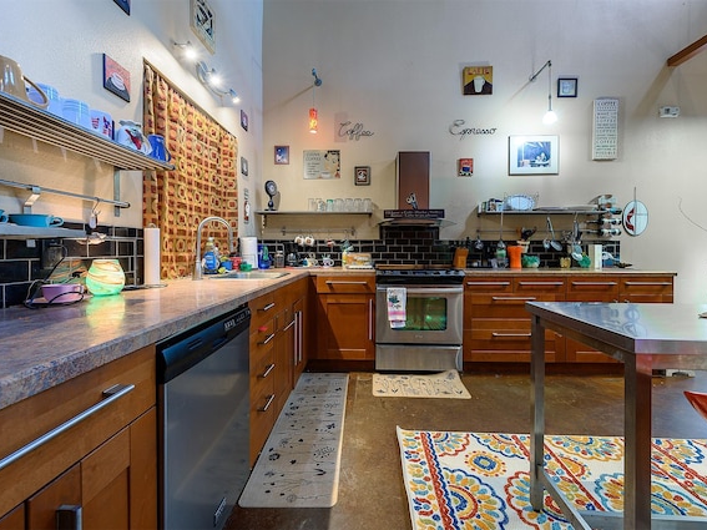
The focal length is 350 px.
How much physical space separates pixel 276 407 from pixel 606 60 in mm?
4592

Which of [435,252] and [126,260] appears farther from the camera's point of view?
[435,252]

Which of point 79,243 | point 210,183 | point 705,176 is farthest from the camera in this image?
point 705,176

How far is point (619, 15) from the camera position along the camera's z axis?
3.62 metres

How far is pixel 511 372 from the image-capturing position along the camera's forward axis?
3.13m

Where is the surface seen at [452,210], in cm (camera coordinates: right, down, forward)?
(105, -58, 372)

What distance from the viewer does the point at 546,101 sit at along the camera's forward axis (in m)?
3.67

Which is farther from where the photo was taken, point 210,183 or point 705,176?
point 705,176

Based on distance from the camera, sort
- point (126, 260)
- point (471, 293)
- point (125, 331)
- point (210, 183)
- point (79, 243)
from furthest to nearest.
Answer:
point (471, 293) → point (210, 183) → point (126, 260) → point (79, 243) → point (125, 331)

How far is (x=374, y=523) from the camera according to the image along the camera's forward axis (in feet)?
4.66

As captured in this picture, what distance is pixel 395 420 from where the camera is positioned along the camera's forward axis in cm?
226

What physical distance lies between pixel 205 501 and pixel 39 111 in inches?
50.3

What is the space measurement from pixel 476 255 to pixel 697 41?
285 centimetres

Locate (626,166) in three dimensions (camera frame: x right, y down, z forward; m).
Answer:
(2.85, -1.03, 3.65)

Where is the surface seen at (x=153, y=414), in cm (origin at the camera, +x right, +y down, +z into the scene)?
(-52, 39, 90)

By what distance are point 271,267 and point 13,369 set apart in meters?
3.02

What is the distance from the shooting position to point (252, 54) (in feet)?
11.4

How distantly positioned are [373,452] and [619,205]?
359 cm

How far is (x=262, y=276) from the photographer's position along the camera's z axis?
2.72 m

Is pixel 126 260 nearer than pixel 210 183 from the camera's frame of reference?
Yes

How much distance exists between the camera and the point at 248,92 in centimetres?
338

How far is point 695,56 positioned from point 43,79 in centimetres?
539

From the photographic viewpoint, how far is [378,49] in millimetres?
3723
